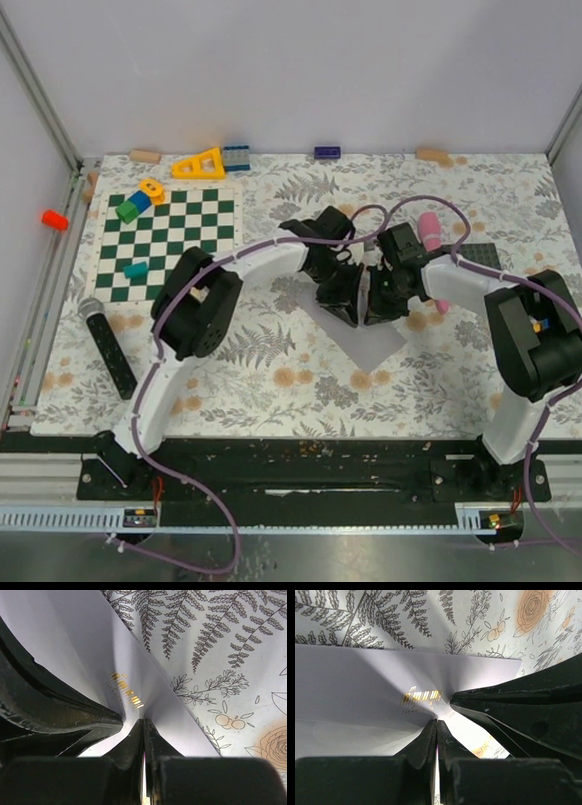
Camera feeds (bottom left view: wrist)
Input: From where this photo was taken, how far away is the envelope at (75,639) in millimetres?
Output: 134 millimeters.
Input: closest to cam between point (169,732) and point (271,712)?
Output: Point (271,712).
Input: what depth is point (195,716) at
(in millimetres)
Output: 136 millimeters.
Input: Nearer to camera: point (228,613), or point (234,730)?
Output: Point (228,613).
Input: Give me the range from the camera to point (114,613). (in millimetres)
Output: 116 millimeters.
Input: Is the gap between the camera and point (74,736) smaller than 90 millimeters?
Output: No.
